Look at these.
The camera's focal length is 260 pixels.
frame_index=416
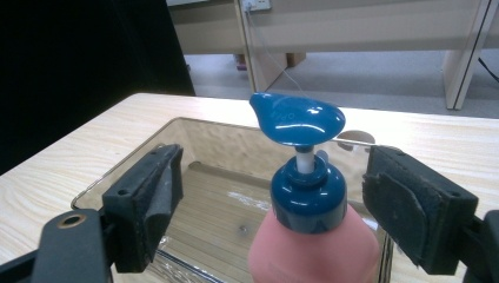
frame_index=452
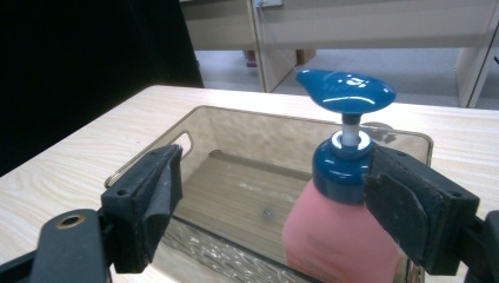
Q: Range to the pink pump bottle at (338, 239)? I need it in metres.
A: Around 0.13 meters
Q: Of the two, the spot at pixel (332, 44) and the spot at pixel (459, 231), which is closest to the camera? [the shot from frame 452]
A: The spot at pixel (459, 231)
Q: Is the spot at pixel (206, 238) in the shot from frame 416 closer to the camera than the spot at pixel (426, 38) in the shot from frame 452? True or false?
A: True
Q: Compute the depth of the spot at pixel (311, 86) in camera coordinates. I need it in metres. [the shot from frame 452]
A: Around 0.12 meters
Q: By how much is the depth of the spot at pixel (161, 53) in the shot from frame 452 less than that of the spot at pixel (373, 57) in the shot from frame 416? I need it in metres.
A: 0.62 meters
